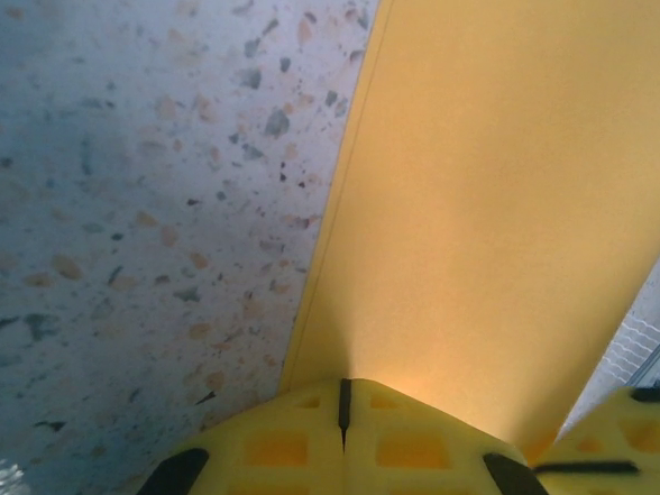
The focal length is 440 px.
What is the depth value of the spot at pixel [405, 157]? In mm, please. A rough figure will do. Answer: 76 millimetres
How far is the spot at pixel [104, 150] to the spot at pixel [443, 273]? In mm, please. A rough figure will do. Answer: 76 millimetres
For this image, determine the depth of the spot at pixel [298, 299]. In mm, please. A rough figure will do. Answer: 74 millimetres
